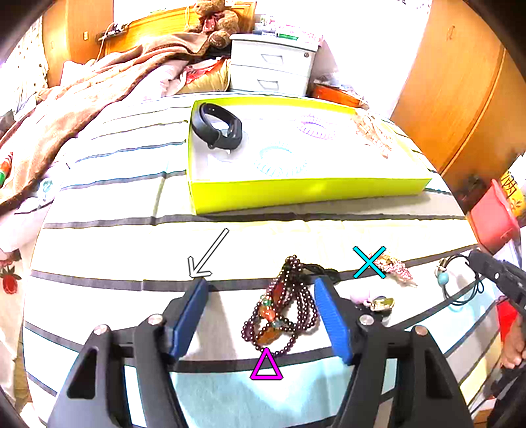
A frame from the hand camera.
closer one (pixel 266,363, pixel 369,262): Pixel 266,363
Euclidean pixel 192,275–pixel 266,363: 7.2 centimetres
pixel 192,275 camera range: 12.4 centimetres
